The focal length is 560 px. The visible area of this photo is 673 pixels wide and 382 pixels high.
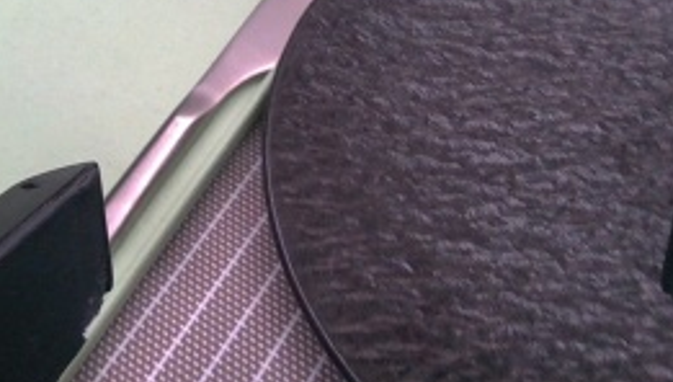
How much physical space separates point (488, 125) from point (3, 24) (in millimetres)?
187

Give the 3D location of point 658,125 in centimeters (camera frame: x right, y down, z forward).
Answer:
(10.1, -2.1, 17.4)

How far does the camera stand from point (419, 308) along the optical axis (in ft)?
0.485

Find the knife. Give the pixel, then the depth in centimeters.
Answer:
(261, 50), 19.8 centimeters

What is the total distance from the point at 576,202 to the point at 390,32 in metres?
0.079

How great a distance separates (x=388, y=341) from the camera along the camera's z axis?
0.464 feet

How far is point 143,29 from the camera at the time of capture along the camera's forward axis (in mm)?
210

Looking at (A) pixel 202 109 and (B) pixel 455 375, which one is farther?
(A) pixel 202 109

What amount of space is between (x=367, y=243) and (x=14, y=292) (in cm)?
10.0

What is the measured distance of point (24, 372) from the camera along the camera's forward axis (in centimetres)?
7.0

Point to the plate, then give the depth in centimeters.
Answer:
[558, 96], 18.0 centimeters

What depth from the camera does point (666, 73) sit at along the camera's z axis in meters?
0.181

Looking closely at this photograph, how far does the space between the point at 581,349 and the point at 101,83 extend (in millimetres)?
176

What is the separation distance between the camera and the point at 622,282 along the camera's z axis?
155mm

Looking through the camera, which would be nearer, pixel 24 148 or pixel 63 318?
pixel 63 318

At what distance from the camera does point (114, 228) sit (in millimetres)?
171

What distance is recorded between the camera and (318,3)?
0.598 ft

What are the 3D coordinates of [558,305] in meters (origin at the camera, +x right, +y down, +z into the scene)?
(0.059, 0.030, 0.152)

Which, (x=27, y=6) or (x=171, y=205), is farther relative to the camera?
(x=27, y=6)
